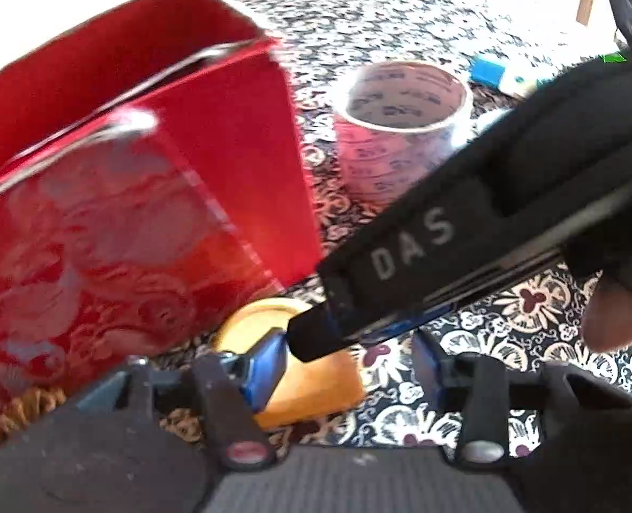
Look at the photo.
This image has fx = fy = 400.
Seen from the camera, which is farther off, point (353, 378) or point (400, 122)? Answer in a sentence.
Depth comparison of point (353, 378) and point (400, 122): the farther is point (400, 122).
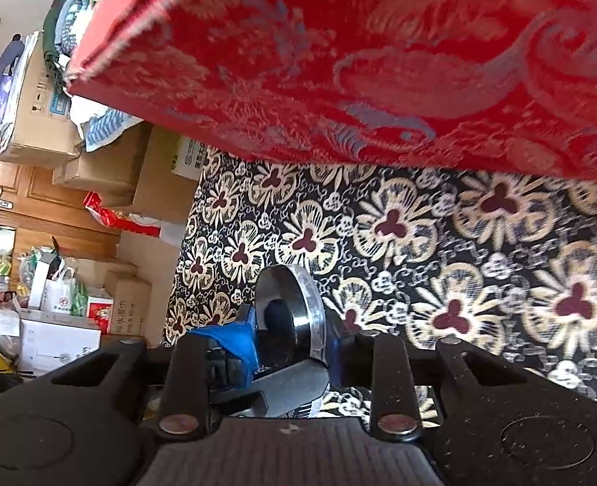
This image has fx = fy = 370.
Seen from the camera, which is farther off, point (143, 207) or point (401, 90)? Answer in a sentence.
Depth comparison of point (143, 207) and point (401, 90): the farther is point (143, 207).
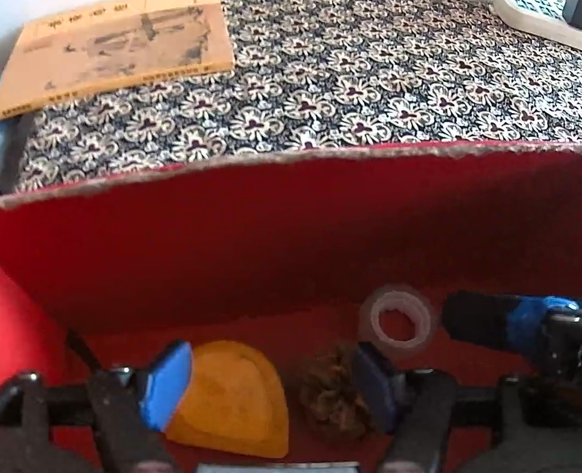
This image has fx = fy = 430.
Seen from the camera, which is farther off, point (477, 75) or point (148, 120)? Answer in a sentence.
Depth comparison of point (477, 75) and point (148, 120): the farther is point (477, 75).
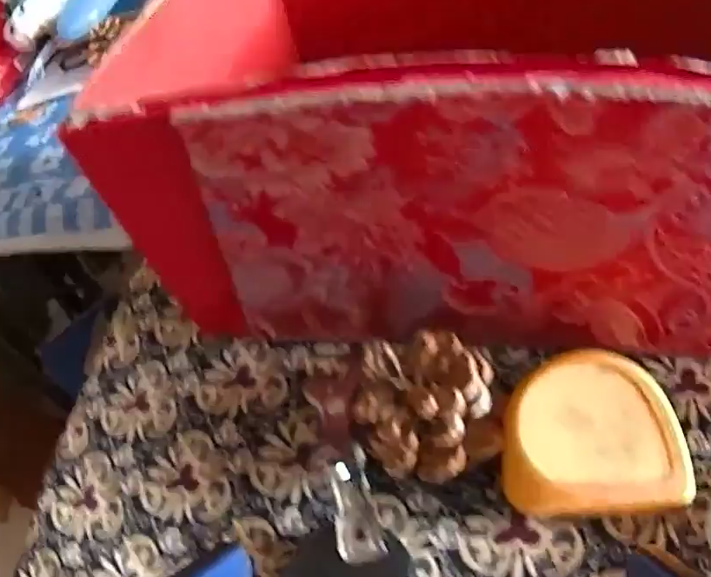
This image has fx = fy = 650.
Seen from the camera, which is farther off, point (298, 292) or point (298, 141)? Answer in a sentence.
Depth comparison of point (298, 292) and point (298, 141): the farther is point (298, 292).
